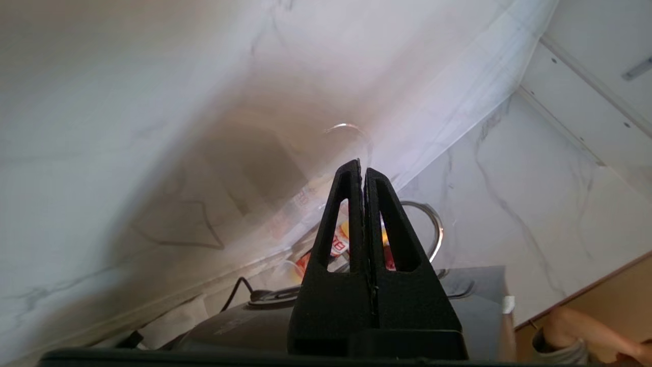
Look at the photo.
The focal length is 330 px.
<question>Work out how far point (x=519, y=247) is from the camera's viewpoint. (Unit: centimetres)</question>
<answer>About 108.4 centimetres.</answer>
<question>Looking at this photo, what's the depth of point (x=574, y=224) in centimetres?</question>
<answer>About 101.5 centimetres.</answer>
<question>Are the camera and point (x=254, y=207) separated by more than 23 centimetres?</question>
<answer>Yes.</answer>
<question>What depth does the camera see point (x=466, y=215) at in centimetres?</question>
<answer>About 115.9 centimetres.</answer>
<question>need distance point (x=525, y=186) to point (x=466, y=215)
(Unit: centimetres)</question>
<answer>About 20.7 centimetres.</answer>
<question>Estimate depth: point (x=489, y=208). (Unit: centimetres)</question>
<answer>About 112.5 centimetres.</answer>
